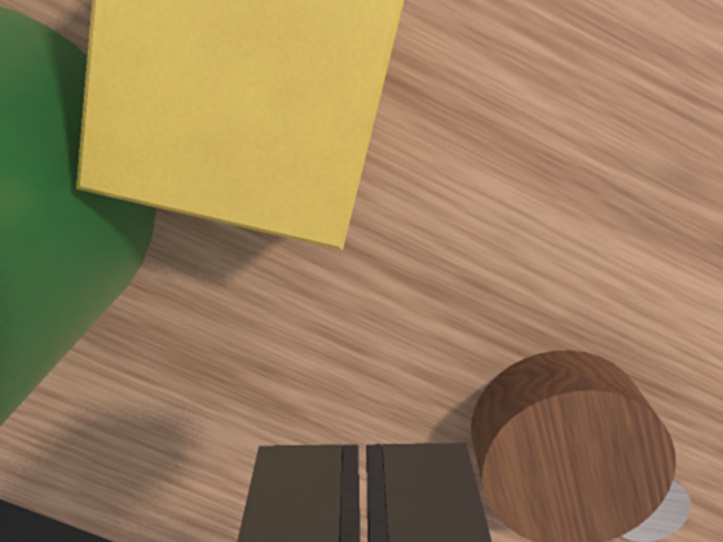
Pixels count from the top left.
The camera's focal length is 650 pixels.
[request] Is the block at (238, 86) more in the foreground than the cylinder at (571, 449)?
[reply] yep
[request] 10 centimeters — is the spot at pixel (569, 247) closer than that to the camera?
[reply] nope
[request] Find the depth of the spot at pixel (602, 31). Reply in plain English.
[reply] I'd estimate 15.7 centimeters.
